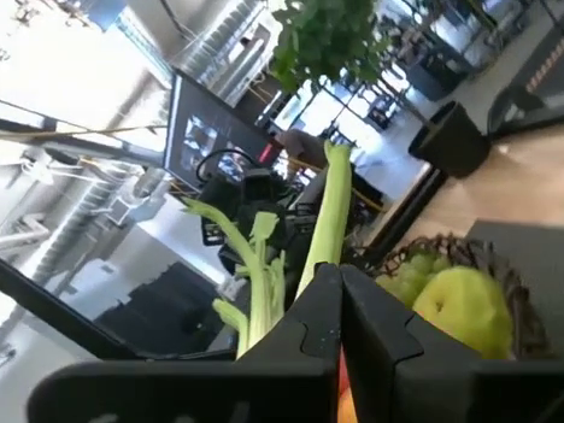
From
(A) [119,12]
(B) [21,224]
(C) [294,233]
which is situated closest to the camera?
(C) [294,233]

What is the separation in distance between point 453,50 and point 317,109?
5.860ft

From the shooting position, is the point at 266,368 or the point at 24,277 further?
the point at 24,277

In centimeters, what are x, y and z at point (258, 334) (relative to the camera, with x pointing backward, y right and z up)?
(-29.0, -1.7, -9.1)

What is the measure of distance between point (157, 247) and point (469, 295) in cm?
520.7

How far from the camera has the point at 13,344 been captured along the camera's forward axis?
431.8 centimetres

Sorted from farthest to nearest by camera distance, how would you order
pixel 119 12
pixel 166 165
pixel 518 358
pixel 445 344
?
pixel 119 12 → pixel 166 165 → pixel 518 358 → pixel 445 344

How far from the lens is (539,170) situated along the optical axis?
0.473 m

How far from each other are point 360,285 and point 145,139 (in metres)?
4.158

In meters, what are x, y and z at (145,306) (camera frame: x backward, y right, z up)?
(-4.939, -1.693, -1.184)

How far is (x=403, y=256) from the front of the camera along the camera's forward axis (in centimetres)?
39.1

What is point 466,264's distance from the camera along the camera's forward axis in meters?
0.303

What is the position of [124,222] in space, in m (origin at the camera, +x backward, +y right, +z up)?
(-4.945, -1.940, -0.135)

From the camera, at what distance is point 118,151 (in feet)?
11.318

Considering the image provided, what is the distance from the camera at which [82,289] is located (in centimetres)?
483.0

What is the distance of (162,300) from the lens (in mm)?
5021

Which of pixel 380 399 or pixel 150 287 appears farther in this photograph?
pixel 150 287

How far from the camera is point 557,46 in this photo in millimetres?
2996

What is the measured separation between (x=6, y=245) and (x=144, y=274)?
1.508 metres

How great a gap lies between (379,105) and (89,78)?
11.788 feet

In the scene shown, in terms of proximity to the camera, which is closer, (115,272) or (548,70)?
(548,70)

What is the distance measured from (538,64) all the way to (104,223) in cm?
482.4

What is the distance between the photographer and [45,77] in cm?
321.3
